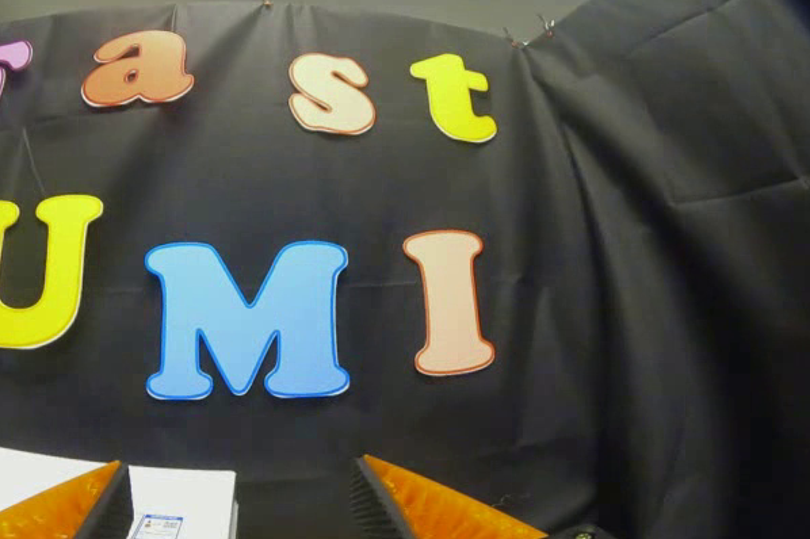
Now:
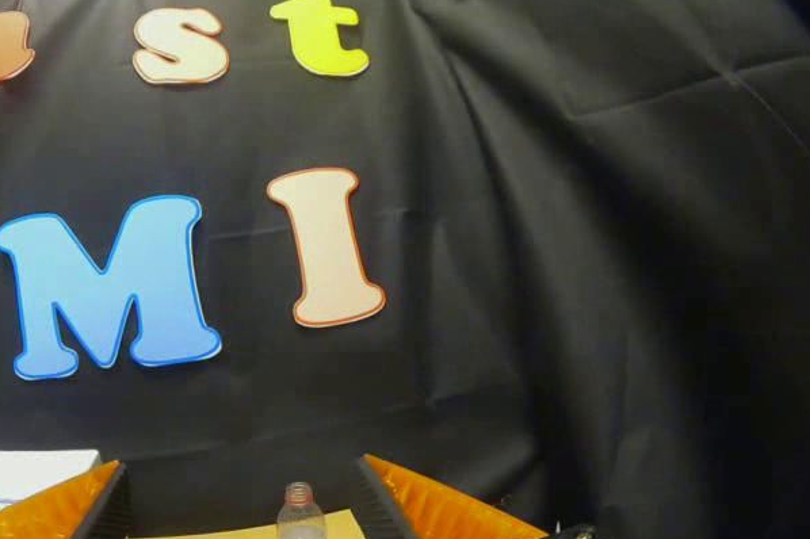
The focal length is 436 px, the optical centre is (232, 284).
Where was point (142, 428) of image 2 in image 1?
[265, 453]
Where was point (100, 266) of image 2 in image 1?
[248, 300]
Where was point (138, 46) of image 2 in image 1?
[294, 90]
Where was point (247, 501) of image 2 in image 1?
[342, 529]
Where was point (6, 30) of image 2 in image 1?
[162, 51]
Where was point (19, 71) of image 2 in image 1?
[179, 95]
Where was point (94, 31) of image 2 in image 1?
[249, 66]
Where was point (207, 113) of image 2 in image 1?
[353, 164]
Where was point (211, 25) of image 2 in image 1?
[359, 76]
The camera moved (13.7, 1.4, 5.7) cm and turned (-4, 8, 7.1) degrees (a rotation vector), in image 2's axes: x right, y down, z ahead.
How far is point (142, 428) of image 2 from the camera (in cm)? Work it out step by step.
In image 1: (265, 453)
Lens distortion: too large to triangulate
Depth by eye ≈ 66.0 cm
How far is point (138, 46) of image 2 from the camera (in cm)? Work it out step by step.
In image 1: (294, 90)
Lens distortion: too large to triangulate
Depth by eye ≈ 71.3 cm
